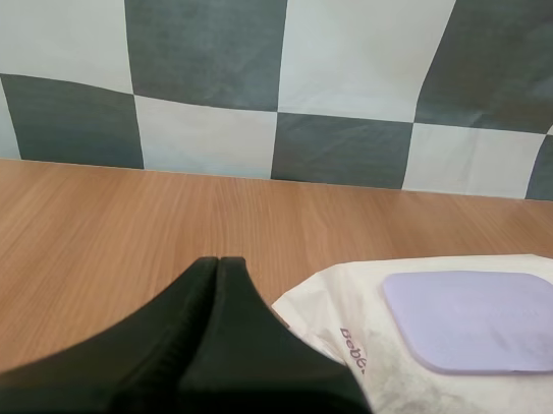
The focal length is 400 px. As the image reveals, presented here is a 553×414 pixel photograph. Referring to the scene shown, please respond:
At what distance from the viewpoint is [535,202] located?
480 millimetres

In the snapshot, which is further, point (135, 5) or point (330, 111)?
point (330, 111)

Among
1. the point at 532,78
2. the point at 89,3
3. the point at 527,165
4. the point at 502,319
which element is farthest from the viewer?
the point at 527,165

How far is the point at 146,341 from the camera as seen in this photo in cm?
7.1

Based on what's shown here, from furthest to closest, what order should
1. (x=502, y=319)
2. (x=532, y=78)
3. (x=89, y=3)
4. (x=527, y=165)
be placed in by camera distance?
(x=527, y=165)
(x=532, y=78)
(x=89, y=3)
(x=502, y=319)

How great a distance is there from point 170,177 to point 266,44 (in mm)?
187

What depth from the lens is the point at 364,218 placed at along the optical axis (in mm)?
424

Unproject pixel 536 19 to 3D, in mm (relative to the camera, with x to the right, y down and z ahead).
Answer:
(245, -177, 368)

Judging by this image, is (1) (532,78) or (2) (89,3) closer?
(2) (89,3)

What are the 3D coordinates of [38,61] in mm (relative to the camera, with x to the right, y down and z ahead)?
(-248, -152, 399)

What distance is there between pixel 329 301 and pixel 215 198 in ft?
0.738

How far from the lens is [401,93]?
419mm

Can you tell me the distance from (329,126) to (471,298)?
262 millimetres

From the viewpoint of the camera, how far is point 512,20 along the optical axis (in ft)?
1.211

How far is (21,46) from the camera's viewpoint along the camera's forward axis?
39.0 centimetres

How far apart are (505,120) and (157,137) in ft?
1.270

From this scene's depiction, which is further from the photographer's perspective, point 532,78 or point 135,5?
point 532,78

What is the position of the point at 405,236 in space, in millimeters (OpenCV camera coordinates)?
(129, 29, 400)

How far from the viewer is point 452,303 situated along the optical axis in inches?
8.43

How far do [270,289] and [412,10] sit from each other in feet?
0.948

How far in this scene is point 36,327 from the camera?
273 millimetres

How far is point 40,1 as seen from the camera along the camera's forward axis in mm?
366

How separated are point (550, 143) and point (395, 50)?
219mm
